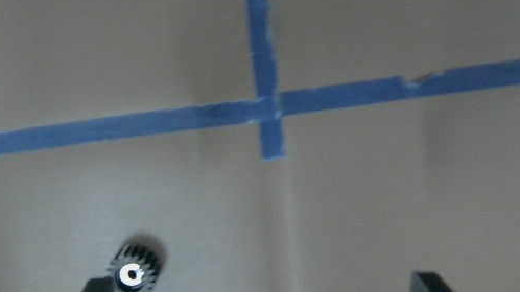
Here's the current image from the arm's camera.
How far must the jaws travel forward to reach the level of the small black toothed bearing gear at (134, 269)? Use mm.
~58 mm
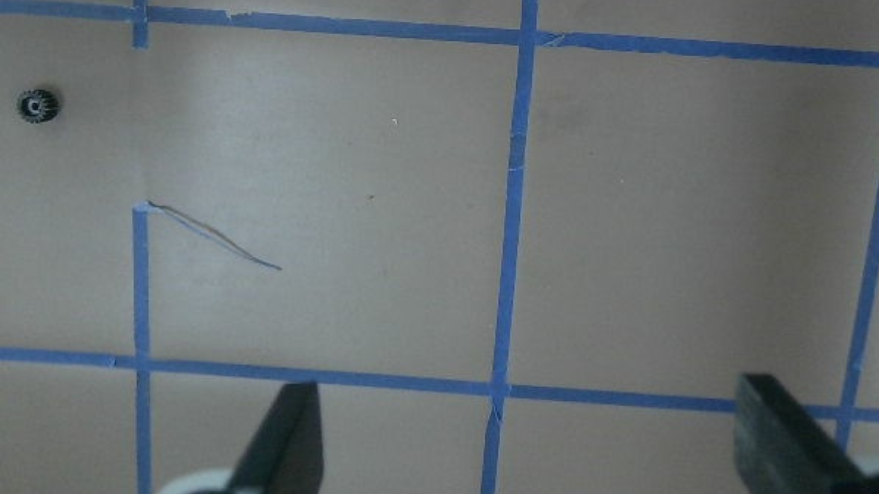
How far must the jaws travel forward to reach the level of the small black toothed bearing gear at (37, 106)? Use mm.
~286 mm
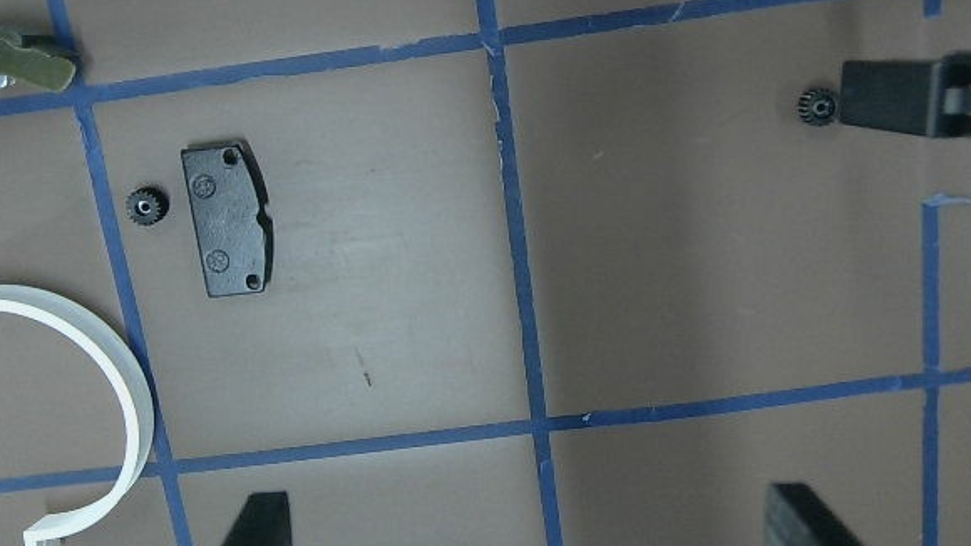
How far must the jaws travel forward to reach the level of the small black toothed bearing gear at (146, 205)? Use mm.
~301 mm
